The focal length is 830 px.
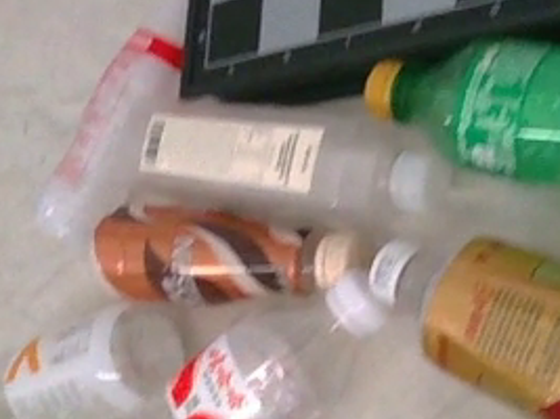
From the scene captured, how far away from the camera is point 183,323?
0.515 m

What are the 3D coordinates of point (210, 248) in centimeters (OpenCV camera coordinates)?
(-3.8, 2.2, 44.8)

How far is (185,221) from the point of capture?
463mm

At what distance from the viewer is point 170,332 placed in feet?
1.629

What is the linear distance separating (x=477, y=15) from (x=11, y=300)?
16.30 inches

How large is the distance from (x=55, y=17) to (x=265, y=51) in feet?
0.903

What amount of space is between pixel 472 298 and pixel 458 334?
1.6 cm

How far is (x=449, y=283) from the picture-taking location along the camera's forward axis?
347 millimetres

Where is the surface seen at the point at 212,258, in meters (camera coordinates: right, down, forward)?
(-0.037, 0.027, 0.447)

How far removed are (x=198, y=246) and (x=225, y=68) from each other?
0.109 metres

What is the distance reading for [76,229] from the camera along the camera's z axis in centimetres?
51.8

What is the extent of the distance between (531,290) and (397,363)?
11.5cm

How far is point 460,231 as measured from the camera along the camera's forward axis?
0.416m

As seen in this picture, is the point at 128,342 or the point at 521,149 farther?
the point at 128,342

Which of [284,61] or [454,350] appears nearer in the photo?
[454,350]

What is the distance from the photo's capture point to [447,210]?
1.365ft

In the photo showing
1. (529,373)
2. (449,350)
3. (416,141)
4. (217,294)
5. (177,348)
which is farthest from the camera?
(177,348)

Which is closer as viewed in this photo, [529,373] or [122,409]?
[529,373]

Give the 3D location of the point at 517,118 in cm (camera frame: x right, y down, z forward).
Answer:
(9.9, -3.8, 35.2)

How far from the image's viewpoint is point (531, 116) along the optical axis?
1.143 feet

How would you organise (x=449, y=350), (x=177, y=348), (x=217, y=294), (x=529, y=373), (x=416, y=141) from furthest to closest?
(x=177, y=348) > (x=217, y=294) > (x=416, y=141) > (x=449, y=350) > (x=529, y=373)

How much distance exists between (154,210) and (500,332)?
0.228m

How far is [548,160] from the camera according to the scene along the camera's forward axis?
351 mm
